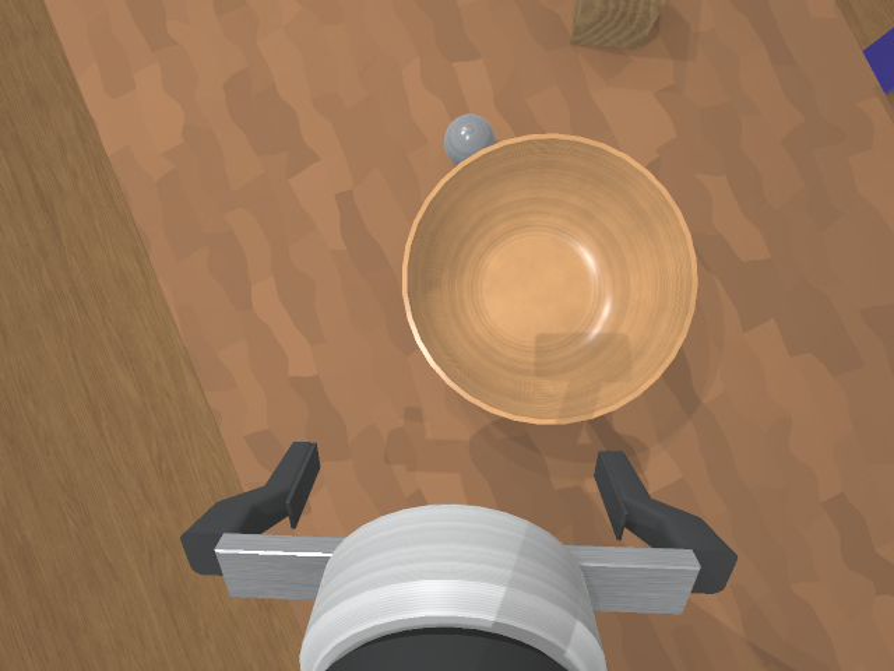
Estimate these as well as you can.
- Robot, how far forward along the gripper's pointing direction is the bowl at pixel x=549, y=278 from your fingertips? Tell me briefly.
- 6.7 inches along the approach axis.
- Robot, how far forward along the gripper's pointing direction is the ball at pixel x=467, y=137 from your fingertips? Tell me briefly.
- 7.3 inches along the approach axis.
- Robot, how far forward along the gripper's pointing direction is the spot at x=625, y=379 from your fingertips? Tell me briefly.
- 4.2 inches along the approach axis.
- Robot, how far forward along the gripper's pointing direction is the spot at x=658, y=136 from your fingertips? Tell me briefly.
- 8.7 inches along the approach axis.
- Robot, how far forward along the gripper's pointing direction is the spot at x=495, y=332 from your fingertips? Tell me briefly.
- 5.9 inches along the approach axis.
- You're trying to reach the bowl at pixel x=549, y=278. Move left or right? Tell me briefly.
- Right.
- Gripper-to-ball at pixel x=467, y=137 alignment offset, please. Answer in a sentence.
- Shift 0.1 inches right and 3.9 inches up.
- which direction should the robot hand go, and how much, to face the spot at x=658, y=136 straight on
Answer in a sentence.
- Adjust 5.5 inches right and 3.9 inches up.
